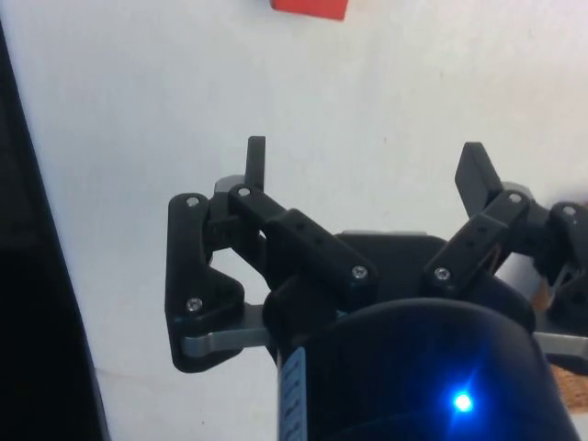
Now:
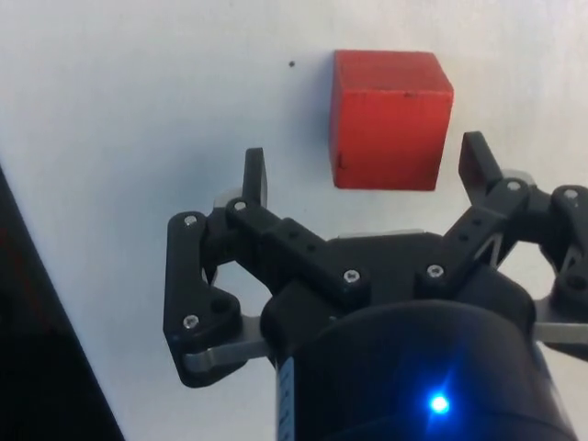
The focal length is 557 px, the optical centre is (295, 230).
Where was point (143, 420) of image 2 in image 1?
[86, 241]
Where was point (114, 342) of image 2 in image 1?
[69, 158]
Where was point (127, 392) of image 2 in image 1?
[75, 211]
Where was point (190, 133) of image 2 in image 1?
out of view
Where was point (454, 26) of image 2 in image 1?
out of view
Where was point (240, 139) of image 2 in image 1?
out of view
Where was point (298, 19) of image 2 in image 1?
out of view
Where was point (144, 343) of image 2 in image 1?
[96, 161]
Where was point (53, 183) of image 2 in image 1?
out of view
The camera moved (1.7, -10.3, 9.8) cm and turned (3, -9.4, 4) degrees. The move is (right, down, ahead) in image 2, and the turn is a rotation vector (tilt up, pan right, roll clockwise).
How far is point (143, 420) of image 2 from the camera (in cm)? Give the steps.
Match in image 1: (86, 241)
Lens distortion: small
With the camera's turn undone = (86, 241) rotated by (-3, 9.4, -4) degrees = (187, 280)
Shift in y = 280 − 420 = -140 px
Pixels from centre = 280 − 230 = 50 px
Depth = (focal length × move down − pixels from centre × move ahead) ÷ shift = (557 × (-10.3) − 50 × 9.8) ÷ (-140) = (-5737.1 − 490) ÷ (-140) = -6227.1 ÷ (-140) = 44.5 cm
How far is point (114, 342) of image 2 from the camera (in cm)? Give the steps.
Match in image 1: (69, 158)
Lens distortion: small
With the camera's turn undone = (69, 158) rotated by (-3, 9.4, -4) degrees = (167, 202)
Shift in y = 202 − 342 = -140 px
Pixels from centre = 202 − 230 = -28 px
Depth = (focal length × move down − pixels from centre × move ahead) ÷ shift = (557 × (-10.3) − (-28) × 9.8) ÷ (-140) = (-5737.1 − (-274.4)) ÷ (-140) = -5462.7 ÷ (-140) = 39.0 cm
